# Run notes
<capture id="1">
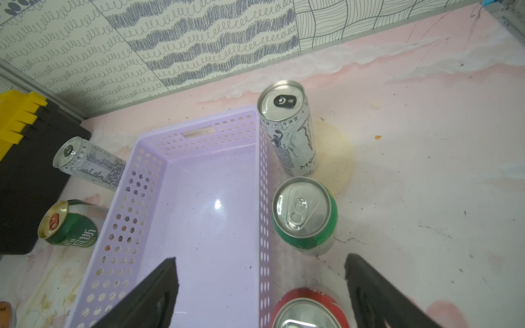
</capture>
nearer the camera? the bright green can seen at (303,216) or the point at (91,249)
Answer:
The bright green can seen at (303,216).
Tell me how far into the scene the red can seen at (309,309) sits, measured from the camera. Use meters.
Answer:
Approximately 0.15 metres.
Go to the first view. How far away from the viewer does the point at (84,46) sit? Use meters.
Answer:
Approximately 0.48 metres.
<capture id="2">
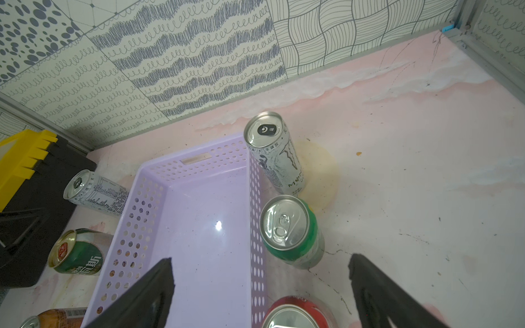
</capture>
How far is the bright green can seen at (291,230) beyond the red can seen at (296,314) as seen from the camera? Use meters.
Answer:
Approximately 0.03 metres.
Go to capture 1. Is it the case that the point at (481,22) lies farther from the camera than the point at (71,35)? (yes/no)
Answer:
No.
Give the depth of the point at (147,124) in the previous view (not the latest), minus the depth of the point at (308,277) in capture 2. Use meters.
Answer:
0.25 metres.
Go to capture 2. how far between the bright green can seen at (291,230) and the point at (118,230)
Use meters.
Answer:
Approximately 0.31 metres.
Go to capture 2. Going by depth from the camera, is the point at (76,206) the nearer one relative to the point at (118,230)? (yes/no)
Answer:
No.
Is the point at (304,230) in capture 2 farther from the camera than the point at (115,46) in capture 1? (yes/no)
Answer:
No.
